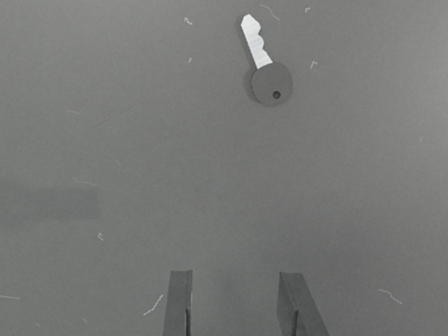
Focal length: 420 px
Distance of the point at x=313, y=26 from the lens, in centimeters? 20.8 cm
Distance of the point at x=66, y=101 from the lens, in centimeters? 21.1 cm
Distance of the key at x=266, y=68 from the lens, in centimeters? 20.9 cm
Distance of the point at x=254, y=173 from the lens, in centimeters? 22.8 cm
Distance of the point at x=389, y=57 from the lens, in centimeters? 21.5 cm
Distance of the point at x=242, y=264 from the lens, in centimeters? 24.4 cm
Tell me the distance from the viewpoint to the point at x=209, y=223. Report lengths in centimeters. 23.5 cm
